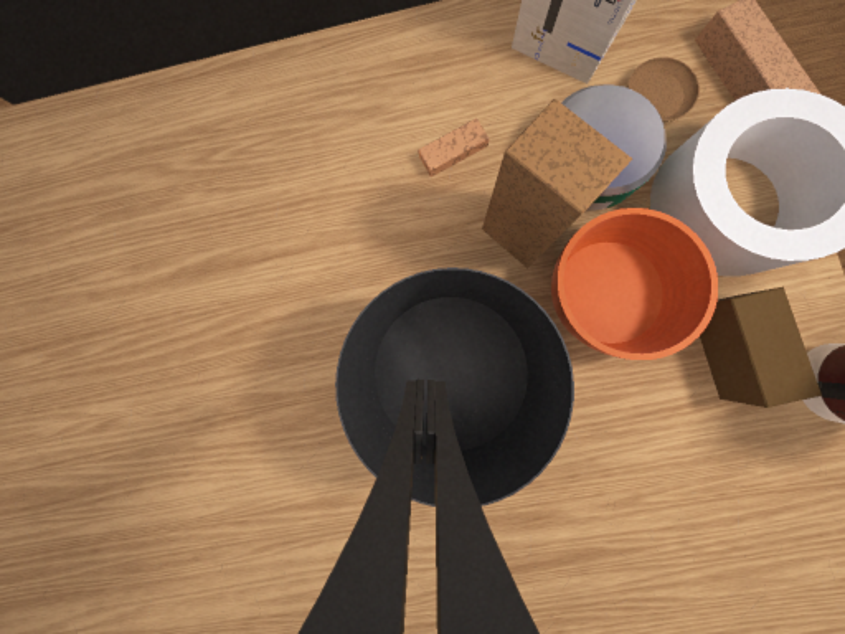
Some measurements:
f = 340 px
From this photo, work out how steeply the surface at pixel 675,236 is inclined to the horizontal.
83 deg.

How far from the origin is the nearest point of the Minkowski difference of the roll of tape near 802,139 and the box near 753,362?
0.015 m.

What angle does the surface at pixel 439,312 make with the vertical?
90 deg.

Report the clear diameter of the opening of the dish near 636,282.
0.094 m.

